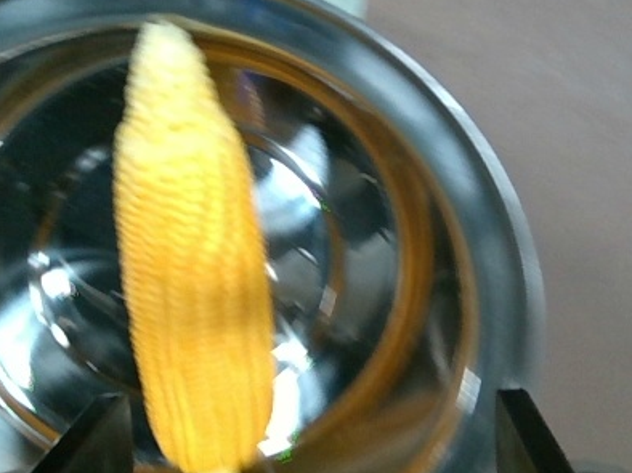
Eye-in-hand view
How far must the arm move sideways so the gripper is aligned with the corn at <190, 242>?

Just about 4.2 cm left.

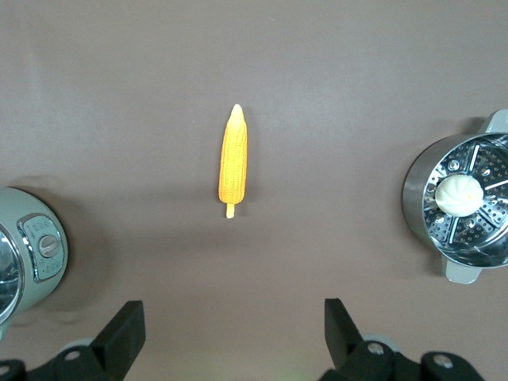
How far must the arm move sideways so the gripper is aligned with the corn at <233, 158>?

Just about 2.5 cm left.

